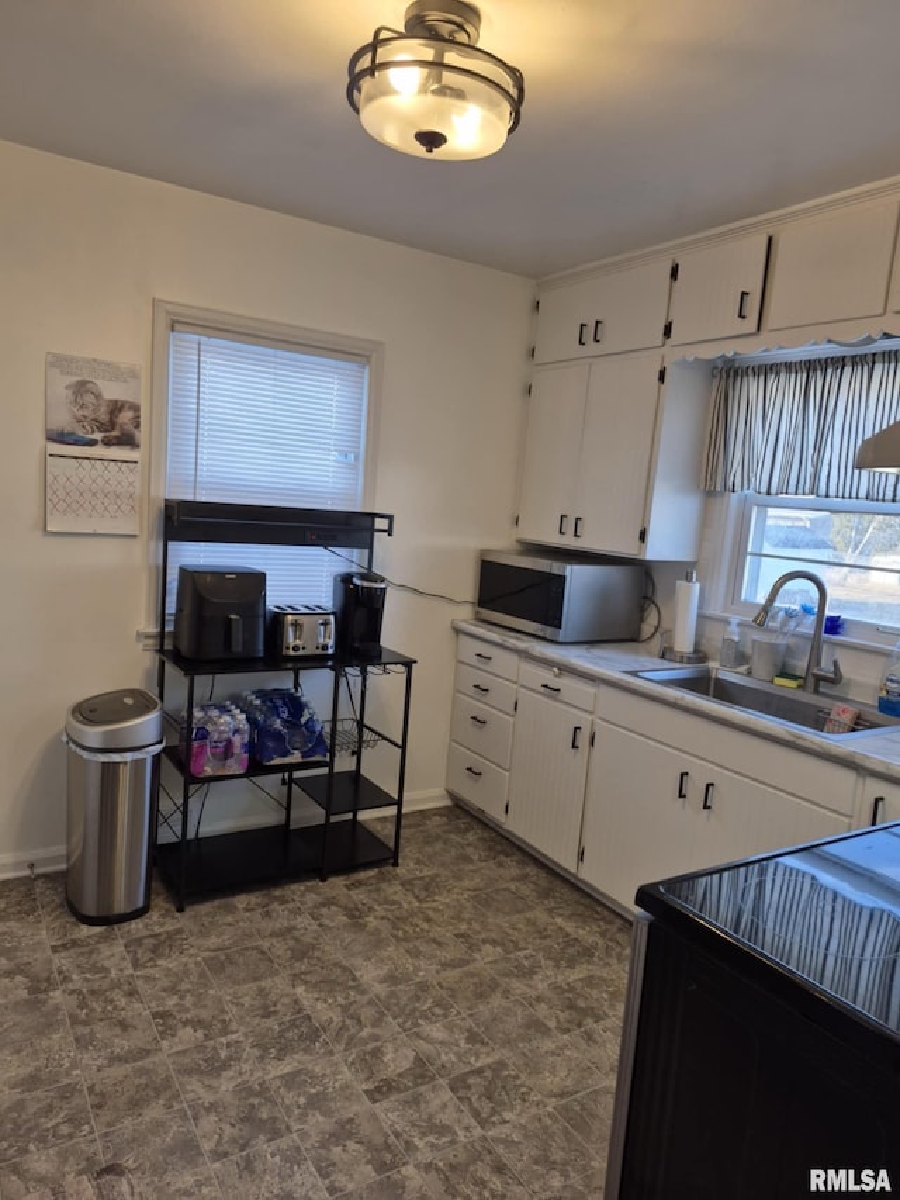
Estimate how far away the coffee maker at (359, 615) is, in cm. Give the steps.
Endpoints: (362, 571), (353, 658)
True size ~ 34.4 cm
Apparent size = sqrt((362 - 353)**2 + (658 - 571)**2) = 87 px
Focal length ~ 810 px
Distance from the camera = focal length * true size / apparent size = 810 * 34.4 / 87 = 320.3 cm
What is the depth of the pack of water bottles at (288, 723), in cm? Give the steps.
Endpoints: (239, 696), (326, 758)
True size ~ 40.2 cm
Apparent size = sqrt((326 - 239)**2 + (758 - 696)**2) = 107 px
Distance from the camera = focal length * true size / apparent size = 810 * 40.2 / 107 = 304.3 cm
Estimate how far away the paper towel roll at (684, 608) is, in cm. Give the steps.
Endpoints: (690, 571), (684, 657)
True size ~ 34.3 cm
Apparent size = sqrt((690 - 684)**2 + (657 - 571)**2) = 86 px
Distance from the camera = focal length * true size / apparent size = 810 * 34.3 / 86 = 323.1 cm
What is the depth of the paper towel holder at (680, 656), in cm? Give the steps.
Endpoints: (660, 652), (706, 660)
True size ~ 19.0 cm
Apparent size = sqrt((706 - 660)**2 + (660 - 652)**2) = 47 px
Distance from the camera = focal length * true size / apparent size = 810 * 19.0 / 47 = 327.4 cm
